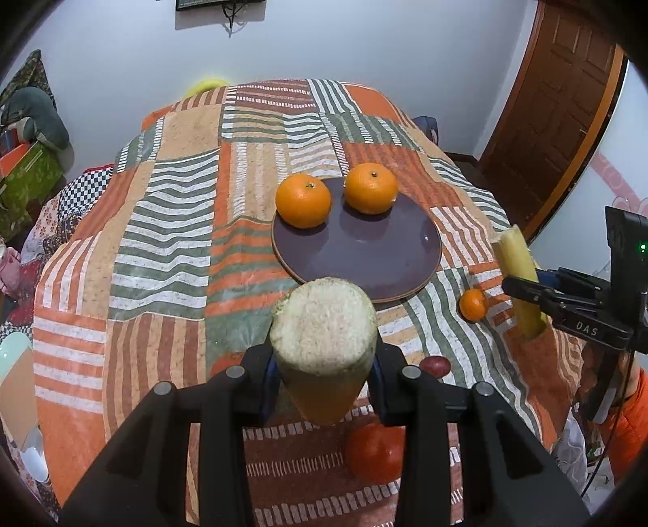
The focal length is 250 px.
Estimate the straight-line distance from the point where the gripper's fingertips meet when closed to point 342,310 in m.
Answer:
0.047

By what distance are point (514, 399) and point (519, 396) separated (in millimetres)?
11

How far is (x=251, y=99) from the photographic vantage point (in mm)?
417

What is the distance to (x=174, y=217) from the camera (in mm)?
284

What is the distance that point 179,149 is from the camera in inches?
13.63

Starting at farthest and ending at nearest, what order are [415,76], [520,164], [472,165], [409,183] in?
[472,165] > [520,164] > [415,76] > [409,183]

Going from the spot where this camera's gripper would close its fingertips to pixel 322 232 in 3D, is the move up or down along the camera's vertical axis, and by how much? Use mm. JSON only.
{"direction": "up", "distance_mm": 68}

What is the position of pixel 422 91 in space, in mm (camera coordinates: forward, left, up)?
(1236, -625, 1087)

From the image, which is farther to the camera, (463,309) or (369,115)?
(369,115)

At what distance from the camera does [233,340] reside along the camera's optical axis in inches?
7.82

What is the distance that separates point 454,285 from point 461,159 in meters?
2.132

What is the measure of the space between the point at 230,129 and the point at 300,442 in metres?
0.452

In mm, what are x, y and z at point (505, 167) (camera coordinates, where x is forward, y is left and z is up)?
(1547, -1483, 776)

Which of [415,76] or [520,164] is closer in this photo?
[415,76]

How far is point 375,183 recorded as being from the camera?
0.273 m

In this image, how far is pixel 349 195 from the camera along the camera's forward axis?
28.7 cm

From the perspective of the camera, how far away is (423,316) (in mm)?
224

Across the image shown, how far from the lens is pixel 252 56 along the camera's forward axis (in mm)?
836

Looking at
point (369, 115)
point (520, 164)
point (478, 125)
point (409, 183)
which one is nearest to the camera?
point (409, 183)

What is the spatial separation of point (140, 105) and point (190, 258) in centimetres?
119.6

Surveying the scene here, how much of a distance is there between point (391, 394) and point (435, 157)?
1.757ft

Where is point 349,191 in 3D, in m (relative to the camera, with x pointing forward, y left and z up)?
(0.285, -0.029, 0.083)

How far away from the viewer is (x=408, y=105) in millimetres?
1301

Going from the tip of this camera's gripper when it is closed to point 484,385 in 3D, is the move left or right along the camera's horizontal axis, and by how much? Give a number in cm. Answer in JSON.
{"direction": "right", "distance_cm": 5.4}

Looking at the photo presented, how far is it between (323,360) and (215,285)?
0.184 meters

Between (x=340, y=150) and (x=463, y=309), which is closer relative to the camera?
(x=463, y=309)

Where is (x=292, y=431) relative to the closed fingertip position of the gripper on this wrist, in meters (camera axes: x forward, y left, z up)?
(0.022, 0.024, -0.092)
